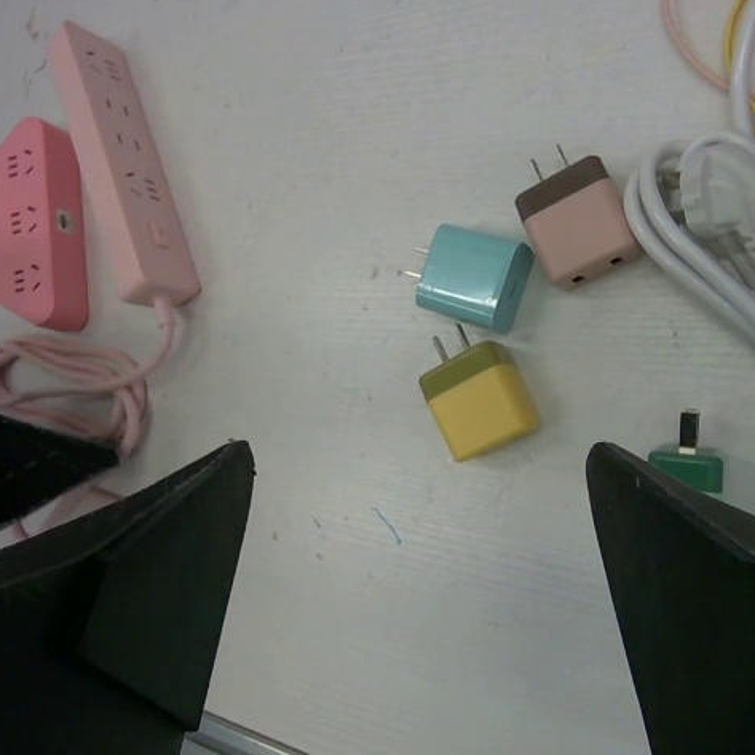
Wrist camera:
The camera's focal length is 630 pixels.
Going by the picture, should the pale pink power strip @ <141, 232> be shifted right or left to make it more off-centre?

left

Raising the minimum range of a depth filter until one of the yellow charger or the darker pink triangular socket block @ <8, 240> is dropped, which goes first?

the yellow charger

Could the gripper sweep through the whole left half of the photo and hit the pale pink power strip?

yes

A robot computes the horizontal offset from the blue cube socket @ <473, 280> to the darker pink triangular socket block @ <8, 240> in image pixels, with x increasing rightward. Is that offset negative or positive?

negative

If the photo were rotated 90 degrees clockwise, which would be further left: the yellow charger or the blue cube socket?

the yellow charger

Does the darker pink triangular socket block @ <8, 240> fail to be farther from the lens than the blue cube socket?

no

